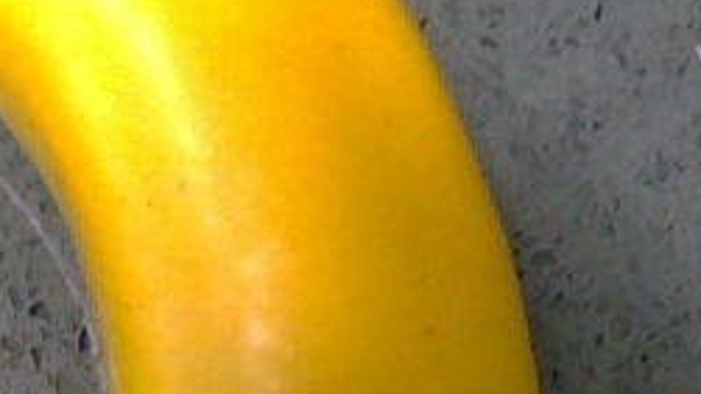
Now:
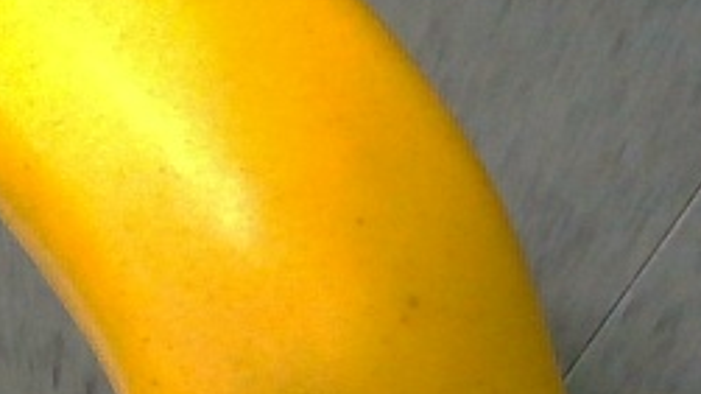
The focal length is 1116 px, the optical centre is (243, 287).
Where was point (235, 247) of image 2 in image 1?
moved
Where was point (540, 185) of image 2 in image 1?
out of view
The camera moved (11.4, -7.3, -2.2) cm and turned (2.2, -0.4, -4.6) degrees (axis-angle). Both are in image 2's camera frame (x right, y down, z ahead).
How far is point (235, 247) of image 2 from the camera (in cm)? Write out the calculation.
Match in image 1: it moved, so can't triangulate
Depth ≈ 7.8 cm
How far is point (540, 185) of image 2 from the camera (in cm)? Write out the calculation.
Match in image 1: out of view, so can't triangulate
Depth ≈ 20.2 cm
